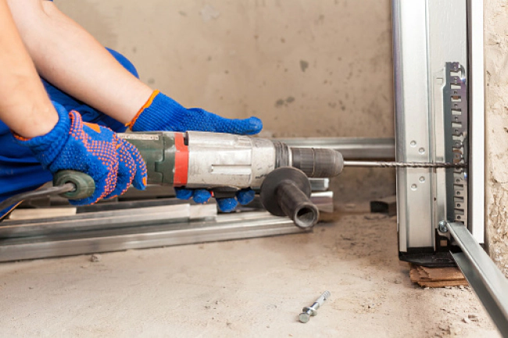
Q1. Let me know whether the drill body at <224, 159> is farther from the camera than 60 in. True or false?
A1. false

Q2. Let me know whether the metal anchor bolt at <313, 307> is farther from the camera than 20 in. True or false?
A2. true

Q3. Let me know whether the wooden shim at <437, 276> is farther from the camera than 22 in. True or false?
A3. true

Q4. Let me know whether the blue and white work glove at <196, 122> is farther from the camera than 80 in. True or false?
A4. false

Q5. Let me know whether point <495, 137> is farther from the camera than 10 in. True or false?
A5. true

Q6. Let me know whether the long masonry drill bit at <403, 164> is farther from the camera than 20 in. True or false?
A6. true

